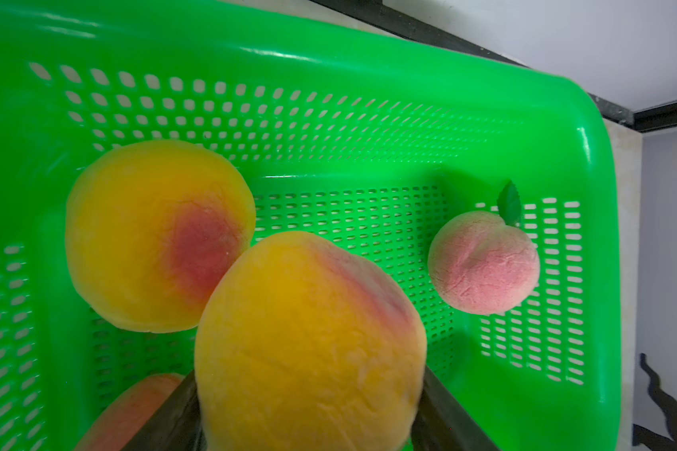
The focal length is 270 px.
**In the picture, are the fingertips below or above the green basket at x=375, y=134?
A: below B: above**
A

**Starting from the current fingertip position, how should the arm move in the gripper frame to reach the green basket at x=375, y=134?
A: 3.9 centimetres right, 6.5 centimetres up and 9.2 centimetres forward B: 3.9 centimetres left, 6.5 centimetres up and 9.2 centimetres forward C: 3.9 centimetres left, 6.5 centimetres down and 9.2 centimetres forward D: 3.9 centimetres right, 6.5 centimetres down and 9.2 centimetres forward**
A

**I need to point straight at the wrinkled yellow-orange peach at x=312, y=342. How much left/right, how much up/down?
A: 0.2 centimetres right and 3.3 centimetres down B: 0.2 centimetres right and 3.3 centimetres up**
B

